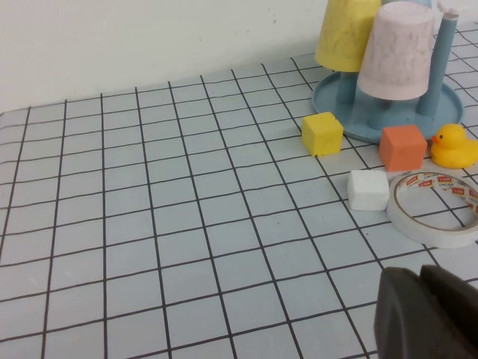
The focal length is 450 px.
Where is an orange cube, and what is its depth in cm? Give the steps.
Pixel: (403, 146)
Edges: (378, 150), (426, 147)
Span in the image = √((426 - 378)² + (150 - 147)²) = 48 px
Physical span ≈ 5.0 cm
Depth = focal length · physical span / span in the image = 450 · 5.0 / 48 = 46.9 cm
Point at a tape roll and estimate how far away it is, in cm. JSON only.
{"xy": [435, 207], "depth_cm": 45.4}
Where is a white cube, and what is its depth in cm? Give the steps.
Pixel: (367, 190)
Edges: (347, 190), (388, 190)
Span in the image = 388 - 347 = 41 px
Physical span ≈ 3.8 cm
Depth = focal length · physical span / span in the image = 450 · 3.8 / 41 = 41.7 cm
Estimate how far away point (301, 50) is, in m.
0.709
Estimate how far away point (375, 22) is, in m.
0.481
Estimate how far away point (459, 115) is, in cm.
57.2
